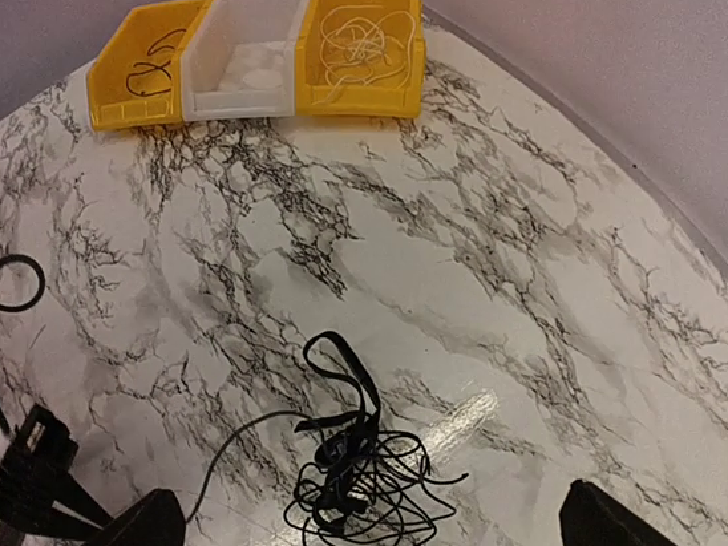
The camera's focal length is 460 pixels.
The camera's distance to point (423, 154) comes out to four hundred thirty-two millimetres.
In camera coordinates, point (92, 423) has a depth of three hundred eighteen millimetres.
Ranking point (61, 425) and point (431, 215) by depth, the farther comes out as point (431, 215).
Along the camera's viewing axis, point (441, 316) is three hundred fifty-four millimetres out.
In this image, the depth of point (156, 85) is roughly five hundred two millimetres.
